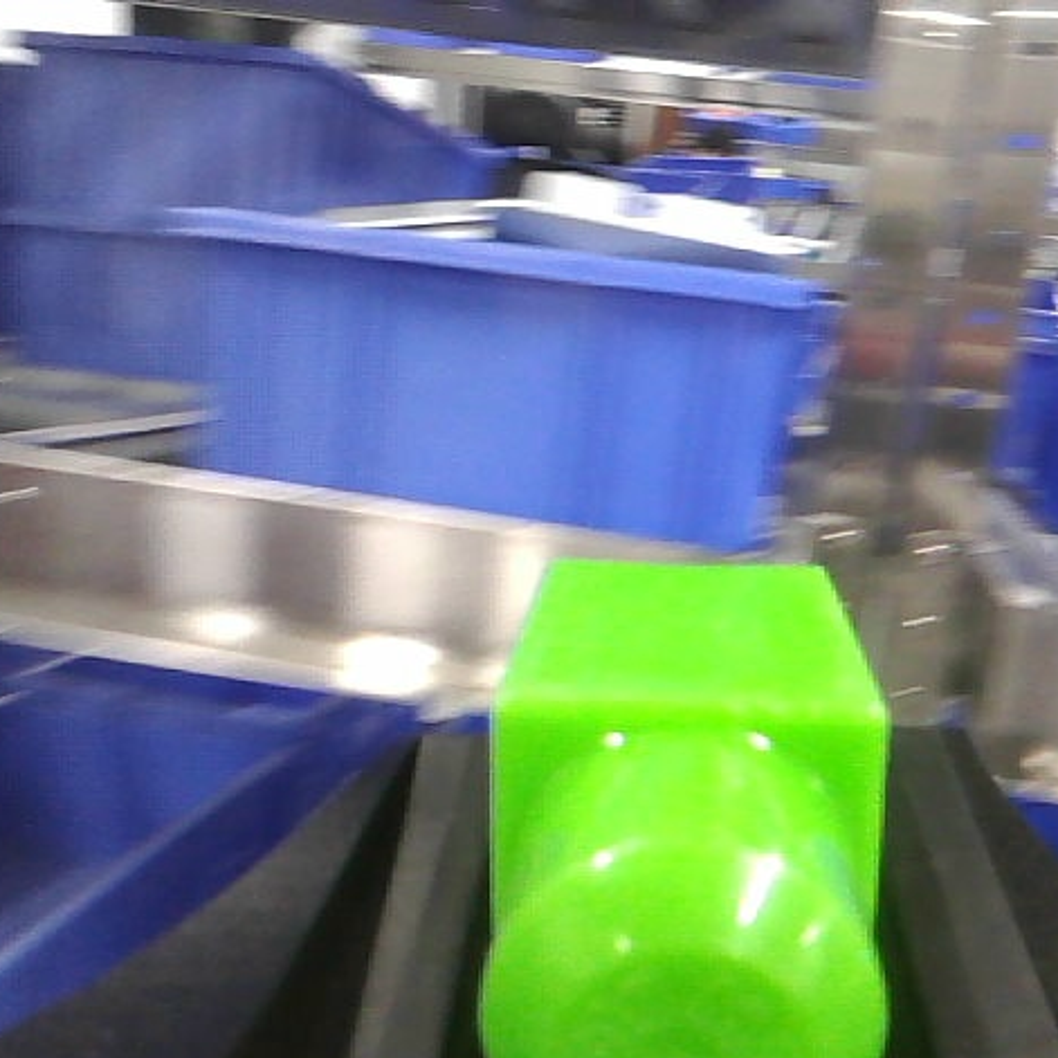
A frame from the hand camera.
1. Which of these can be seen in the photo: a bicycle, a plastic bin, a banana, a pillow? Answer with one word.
Bin
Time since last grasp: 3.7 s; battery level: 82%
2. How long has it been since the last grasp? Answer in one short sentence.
It has been 3.7 seconds since the last grasp.
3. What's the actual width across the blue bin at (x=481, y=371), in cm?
14.7 centimetres
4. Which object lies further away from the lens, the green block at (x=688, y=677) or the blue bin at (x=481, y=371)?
the blue bin
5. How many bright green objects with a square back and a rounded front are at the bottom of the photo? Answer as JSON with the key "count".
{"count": 1}
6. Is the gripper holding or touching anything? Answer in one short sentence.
No, the gripper doesn't appear to be holding or touching anything.
